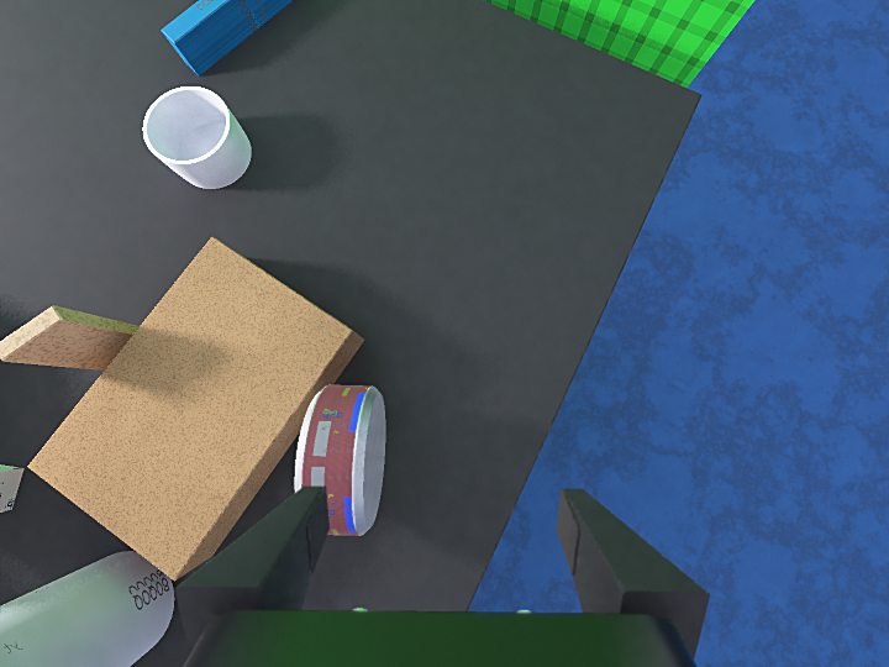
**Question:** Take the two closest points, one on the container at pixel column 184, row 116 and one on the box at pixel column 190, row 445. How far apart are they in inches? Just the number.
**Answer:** 2.3

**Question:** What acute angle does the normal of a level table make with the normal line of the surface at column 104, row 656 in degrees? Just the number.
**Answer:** 90

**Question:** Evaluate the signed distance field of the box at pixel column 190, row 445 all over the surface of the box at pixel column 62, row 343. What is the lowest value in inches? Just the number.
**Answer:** 0.4

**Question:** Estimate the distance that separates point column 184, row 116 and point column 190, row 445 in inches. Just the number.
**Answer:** 9.8

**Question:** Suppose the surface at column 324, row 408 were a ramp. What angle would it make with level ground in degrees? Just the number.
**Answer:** 44

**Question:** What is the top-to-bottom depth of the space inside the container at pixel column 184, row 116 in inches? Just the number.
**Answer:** 1.3

